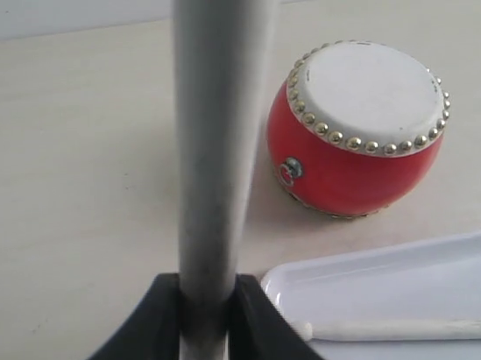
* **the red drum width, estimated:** 5 inches
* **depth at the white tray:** 14 inches
